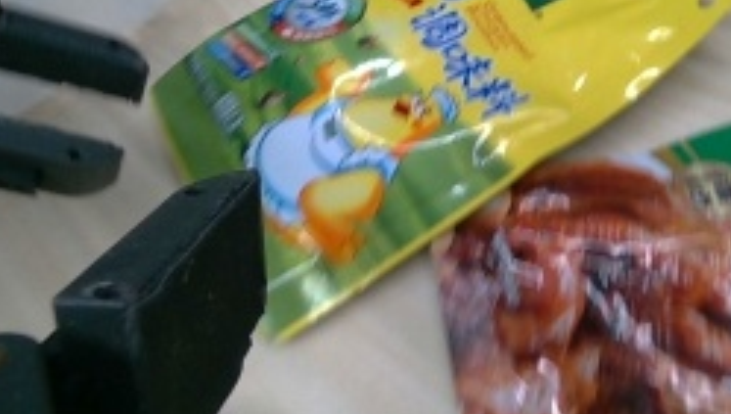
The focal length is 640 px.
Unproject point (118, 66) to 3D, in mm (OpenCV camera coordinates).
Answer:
(-73, -43, 198)

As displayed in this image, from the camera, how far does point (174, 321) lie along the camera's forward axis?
7.2 centimetres

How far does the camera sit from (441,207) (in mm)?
214

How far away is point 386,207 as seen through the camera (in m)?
0.22

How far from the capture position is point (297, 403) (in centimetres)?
21.2

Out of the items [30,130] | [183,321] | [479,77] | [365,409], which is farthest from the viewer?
[479,77]

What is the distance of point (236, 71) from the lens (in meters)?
0.26

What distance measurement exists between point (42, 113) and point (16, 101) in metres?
0.02

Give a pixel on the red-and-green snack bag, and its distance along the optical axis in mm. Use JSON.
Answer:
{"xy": [703, 345], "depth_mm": 174}

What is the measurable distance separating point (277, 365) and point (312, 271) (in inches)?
1.30

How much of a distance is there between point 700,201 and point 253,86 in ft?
0.54

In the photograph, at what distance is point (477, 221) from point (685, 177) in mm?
71

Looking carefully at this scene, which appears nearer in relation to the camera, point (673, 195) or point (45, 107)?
point (673, 195)

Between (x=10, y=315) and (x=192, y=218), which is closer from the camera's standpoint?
(x=192, y=218)

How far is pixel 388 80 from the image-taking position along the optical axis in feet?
0.78

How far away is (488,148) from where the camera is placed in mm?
218

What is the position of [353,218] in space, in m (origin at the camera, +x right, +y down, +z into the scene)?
(-0.003, 0.004, 0.217)

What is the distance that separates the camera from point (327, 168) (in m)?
0.23
